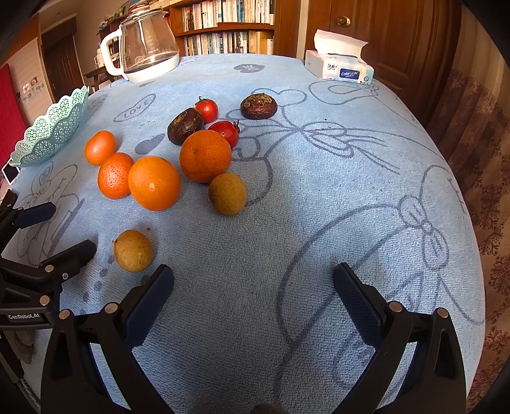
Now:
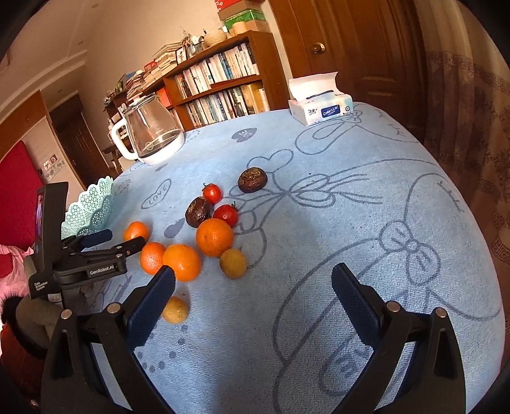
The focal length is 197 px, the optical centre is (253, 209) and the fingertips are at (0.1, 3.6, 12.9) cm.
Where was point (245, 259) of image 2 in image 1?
[245, 189]
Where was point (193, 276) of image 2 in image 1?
[167, 204]
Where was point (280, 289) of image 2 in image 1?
[289, 241]
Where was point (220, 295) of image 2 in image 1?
[200, 236]
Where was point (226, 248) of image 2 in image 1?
[220, 172]
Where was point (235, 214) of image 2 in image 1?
[236, 134]
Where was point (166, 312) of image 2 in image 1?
[122, 254]
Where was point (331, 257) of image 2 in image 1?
[352, 214]
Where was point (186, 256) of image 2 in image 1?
[162, 173]
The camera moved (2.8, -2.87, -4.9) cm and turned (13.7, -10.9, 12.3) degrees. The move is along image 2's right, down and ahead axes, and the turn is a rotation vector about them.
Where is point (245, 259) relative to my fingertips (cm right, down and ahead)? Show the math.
In image 1: (245, 189)
Lens distortion: small
With the camera's turn undone = (245, 189) rotated by (-13.7, 10.9, -12.3) degrees = (284, 234)
Shift in x = 284 − 245 = 39 px
Pixels from centre = 284 − 253 = 31 px
Depth = (focal length × move right − pixels from centre × move ahead) / shift = (197 × 2.8 − 31 × (-4.9)) / 39 = (551.6 − (-151.9)) / 39 = 703.5 / 39 = 18.0 cm
Right of the camera = (x − centre x) × depth / focal length = (245 − 253) × 18.0 / 197 = -0.7 cm
Down from the camera = (y − centre y) × depth / focal length = (259 − 209) × 18.0 / 197 = 4.6 cm
From the fingertips = (right, down, depth) − fingertips = (-0.7, 4.6, 18.0) − (0.1, 3.6, 12.9) = (-0.8, 1.0, 5.1) cm
Between the fingers? no
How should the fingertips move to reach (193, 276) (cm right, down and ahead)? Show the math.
In image 1: (167, 204)
Lens distortion: small
With the camera's turn undone = (167, 204) rotated by (-13.7, 10.9, -12.3) degrees = (212, 265)
Shift in x = 212 − 193 = 19 px
Pixels from centre = 212 − 253 = -41 px
Depth = (focal length × move right − pixels from centre × move ahead) / shift = (197 × 2.8 − (-41) × (-4.9)) / 19 = (551.6 − 200.9) / 19 = 350.7 / 19 = 18.5 cm
Right of the camera ≈ -6.1 cm
Down from the camera ≈ 6.8 cm
From the fingertips = (right, down, depth) − fingertips = (-6.1, 6.8, 18.5) − (0.1, 3.6, 12.9) = (-6.2, 3.2, 5.6) cm
Between the fingers? no
